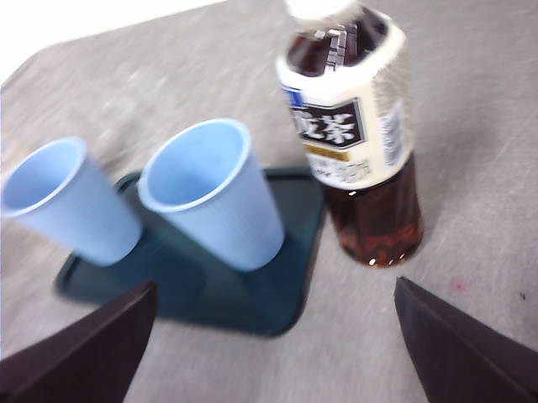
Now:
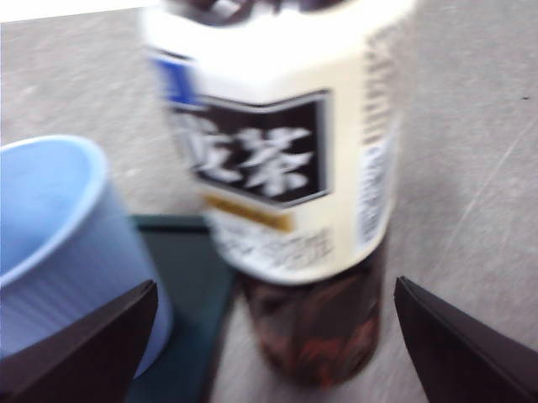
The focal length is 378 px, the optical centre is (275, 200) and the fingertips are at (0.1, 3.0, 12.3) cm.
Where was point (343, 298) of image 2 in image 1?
[385, 203]
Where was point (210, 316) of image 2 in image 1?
[308, 230]
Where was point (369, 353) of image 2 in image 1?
[413, 248]
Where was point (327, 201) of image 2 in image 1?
[365, 144]
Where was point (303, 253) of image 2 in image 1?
[356, 172]
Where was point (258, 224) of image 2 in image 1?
[332, 159]
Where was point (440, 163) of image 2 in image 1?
[485, 115]
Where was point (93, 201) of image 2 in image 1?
[244, 158]
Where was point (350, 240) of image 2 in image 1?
[381, 165]
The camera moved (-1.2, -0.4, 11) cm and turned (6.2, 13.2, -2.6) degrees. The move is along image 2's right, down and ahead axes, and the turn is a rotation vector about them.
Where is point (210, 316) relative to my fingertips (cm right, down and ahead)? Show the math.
In image 1: (308, 230)
Lens distortion: small
Without the rotation = (308, 230) rotated by (-6.2, -13.2, 2.6) degrees = (218, 272)
Disparity in y = 272 − 316 = -44 px
Pixels from centre = 272 − 200 = 72 px
Depth = (focal length × move down − pixels from centre × move ahead) / disparity = (378 × (-0.4) − 72 × 11) / (-44) = (-151.2 − 792) / (-44) = -943.2 / (-44) = 21.4 cm
Right of the camera = (x − centre x) × depth / focal length = (210 − 275) × 21.4 / 378 = -3.7 cm
Down from the camera = (y − centre y) × depth / focal length = (316 − 200) × 21.4 / 378 = 6.6 cm
From the fingertips = (right, down, depth) − fingertips = (-3.7, 6.6, 21.4) − (0.1, 3.0, 12.3) = (-3.8, 3.6, 9.1) cm
Would closing now pinch that exact spot? no
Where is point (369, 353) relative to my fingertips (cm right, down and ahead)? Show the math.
In image 1: (413, 248)
Lens distortion: small
Without the rotation = (413, 248) rotated by (-6.2, -13.2, 2.6) degrees = (319, 291)
Disparity in y = 291 − 353 = -62 px
Pixels from centre = 291 − 200 = 91 px
Depth = (focal length × move down − pixels from centre × move ahead) / disparity = (378 × (-0.4) − 91 × 11) / (-62) = (-151.2 − 1001) / (-62) = -1152.2 / (-62) = 18.6 cm
Right of the camera = (x − centre x) × depth / focal length = (369 − 275) × 18.6 / 378 = 4.6 cm
Down from the camera = (y − centre y) × depth / focal length = (353 − 200) × 18.6 / 378 = 7.5 cm
From the fingertips = (right, down, depth) − fingertips = (4.6, 7.5, 18.6) − (0.1, 3.0, 12.3) = (4.5, 4.5, 6.3) cm
Would closing now pinch that exact spot? no
